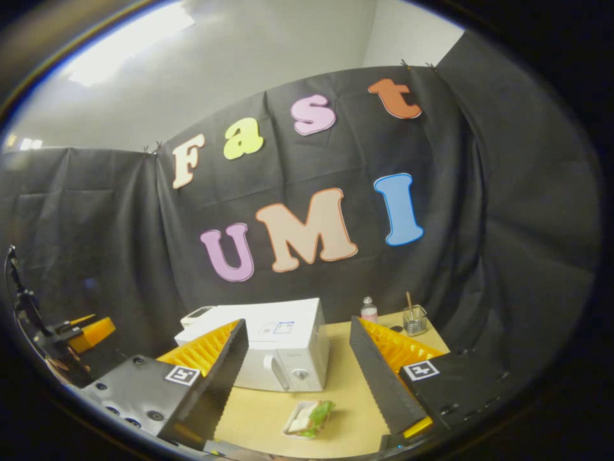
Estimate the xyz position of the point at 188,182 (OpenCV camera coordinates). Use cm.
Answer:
(-63.4, -30.0, 94.8)

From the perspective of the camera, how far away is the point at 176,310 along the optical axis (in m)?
0.964

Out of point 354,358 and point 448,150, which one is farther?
point 448,150

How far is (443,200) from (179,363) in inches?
35.38

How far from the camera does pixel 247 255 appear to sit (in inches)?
34.69

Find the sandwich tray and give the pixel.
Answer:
(308, 417)

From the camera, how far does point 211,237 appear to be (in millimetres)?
924

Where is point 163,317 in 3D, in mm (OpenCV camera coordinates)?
(-822, 564, 869)

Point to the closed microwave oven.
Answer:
(276, 356)

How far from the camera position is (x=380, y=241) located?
763 mm

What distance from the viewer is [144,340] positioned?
689 millimetres

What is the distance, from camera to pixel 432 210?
707 millimetres

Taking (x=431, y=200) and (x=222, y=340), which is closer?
(x=222, y=340)

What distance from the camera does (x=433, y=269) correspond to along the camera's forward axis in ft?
2.395

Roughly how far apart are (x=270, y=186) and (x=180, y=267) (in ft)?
2.470

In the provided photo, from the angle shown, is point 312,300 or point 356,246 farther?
point 356,246

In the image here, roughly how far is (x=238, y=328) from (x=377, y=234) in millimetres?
716

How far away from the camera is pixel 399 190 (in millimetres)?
726

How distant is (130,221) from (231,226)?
0.635 m
